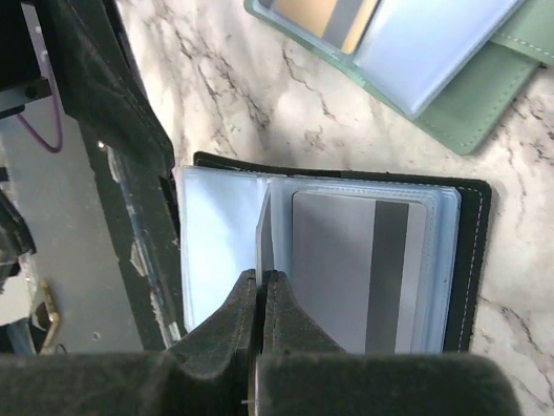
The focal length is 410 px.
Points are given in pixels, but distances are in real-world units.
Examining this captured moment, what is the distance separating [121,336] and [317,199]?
36.3 centimetres

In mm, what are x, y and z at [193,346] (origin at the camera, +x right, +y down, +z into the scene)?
(-17, 28, 81)

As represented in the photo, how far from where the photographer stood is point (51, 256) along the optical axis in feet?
2.05

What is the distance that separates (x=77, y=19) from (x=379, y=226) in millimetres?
142

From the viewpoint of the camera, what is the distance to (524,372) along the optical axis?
6.03 inches

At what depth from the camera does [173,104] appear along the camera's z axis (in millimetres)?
324

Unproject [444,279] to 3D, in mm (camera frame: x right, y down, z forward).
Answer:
(66, 28, 159)

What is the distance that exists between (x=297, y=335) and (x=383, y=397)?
5.8 cm

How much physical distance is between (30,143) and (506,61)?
684 millimetres

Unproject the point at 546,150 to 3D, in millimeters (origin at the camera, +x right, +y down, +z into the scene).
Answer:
(95, -20, 143)

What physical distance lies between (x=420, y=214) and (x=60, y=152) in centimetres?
51.5

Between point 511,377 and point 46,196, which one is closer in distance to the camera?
point 511,377

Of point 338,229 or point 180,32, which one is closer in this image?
point 338,229

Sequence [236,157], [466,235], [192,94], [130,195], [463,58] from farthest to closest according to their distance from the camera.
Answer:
1. [130,195]
2. [192,94]
3. [236,157]
4. [466,235]
5. [463,58]

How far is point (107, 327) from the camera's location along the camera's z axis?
47.7 centimetres

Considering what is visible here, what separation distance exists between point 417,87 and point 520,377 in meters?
0.12

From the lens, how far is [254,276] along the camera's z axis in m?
0.14

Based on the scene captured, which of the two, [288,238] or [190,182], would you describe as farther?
[190,182]

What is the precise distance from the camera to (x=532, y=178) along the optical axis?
5.77 inches

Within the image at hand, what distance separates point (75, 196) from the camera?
1.688ft

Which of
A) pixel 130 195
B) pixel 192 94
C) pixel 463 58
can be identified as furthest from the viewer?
pixel 130 195

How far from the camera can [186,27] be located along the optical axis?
11.86 inches

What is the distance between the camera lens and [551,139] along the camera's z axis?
0.465 feet
